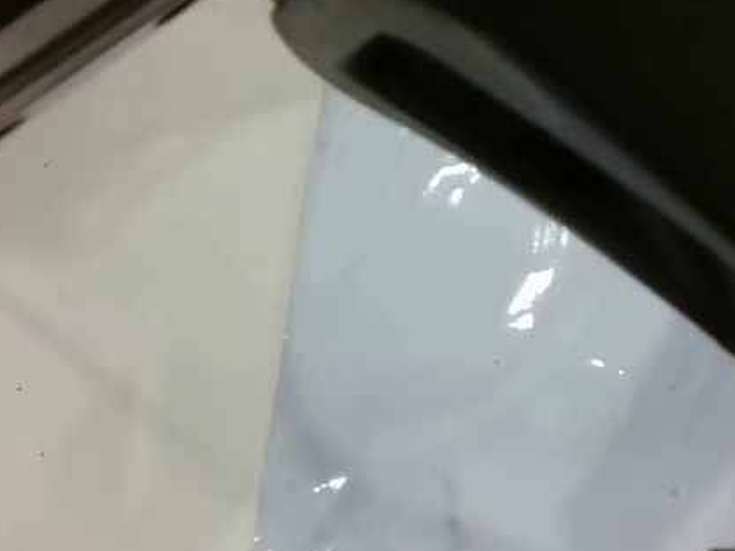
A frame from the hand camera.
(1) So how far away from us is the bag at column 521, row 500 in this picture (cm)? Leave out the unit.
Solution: 24.3
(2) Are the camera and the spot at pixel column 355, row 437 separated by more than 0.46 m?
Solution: Nope
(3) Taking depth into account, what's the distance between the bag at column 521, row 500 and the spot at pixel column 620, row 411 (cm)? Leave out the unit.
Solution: 3.0
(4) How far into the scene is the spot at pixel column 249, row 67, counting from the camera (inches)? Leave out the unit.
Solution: 13.5
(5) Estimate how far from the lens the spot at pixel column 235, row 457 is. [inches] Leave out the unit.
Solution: 11.4
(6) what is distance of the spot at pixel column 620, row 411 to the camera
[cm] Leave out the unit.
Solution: 23.9
